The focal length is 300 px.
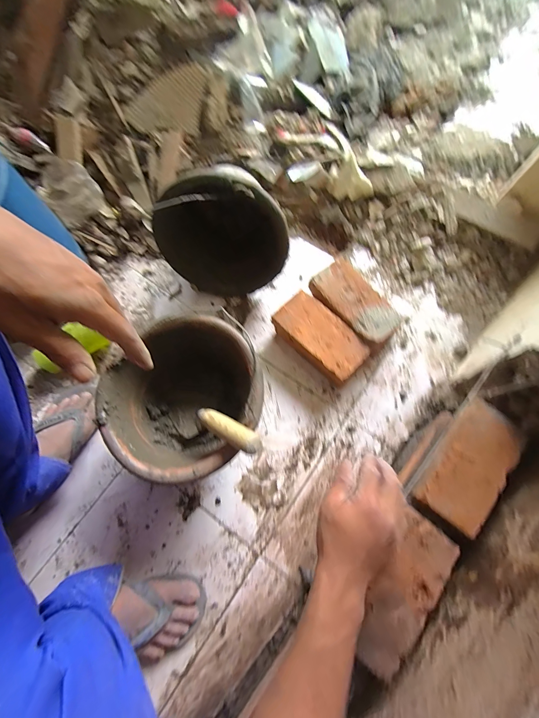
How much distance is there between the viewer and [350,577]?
325mm

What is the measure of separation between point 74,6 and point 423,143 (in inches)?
34.80

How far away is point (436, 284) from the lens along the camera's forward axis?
69.6 centimetres

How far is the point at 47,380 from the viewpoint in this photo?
2.099 feet

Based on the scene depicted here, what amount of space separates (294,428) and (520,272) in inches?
24.29

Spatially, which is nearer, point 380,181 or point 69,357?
point 69,357

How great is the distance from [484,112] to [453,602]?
3.882 ft

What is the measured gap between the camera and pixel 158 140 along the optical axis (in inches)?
27.28

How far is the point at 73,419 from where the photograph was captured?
0.569m

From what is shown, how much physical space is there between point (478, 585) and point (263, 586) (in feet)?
1.078

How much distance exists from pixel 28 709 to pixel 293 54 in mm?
1211

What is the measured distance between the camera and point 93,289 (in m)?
0.239

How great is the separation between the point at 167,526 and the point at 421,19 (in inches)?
64.95

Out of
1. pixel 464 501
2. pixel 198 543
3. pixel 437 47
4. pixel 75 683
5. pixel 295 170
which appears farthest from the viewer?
pixel 437 47

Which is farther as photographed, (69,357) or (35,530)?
(35,530)

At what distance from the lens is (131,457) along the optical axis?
44.4cm

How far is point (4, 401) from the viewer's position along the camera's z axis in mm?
335

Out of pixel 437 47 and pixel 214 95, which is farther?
pixel 437 47

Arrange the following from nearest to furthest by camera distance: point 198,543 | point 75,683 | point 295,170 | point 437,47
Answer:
point 75,683 → point 198,543 → point 295,170 → point 437,47

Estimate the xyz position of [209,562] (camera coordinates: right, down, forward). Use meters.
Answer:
(-0.107, 0.362, 0.541)

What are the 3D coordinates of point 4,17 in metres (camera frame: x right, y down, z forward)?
(-0.638, -0.822, 0.732)

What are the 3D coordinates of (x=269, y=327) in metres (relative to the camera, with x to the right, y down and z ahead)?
(0.000, -0.069, 0.667)

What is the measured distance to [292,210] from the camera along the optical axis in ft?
2.431
